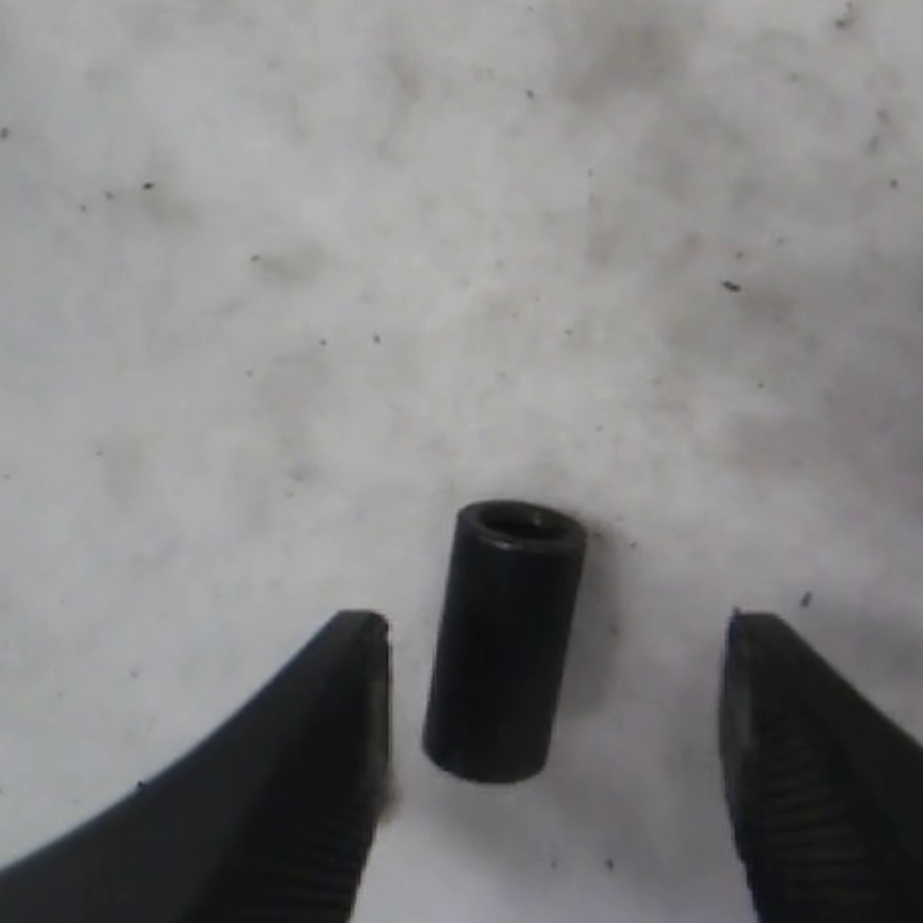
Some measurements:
(1) Check whether the width of the black sleeve is under 3 cm. Yes or no?
Solution: yes
(2) Guess the length of the black sleeve. In cm, please.
Solution: 3.8
(3) Work out how far the black sleeve is from the camera's viewpoint. In cm, please.
Solution: 12.9
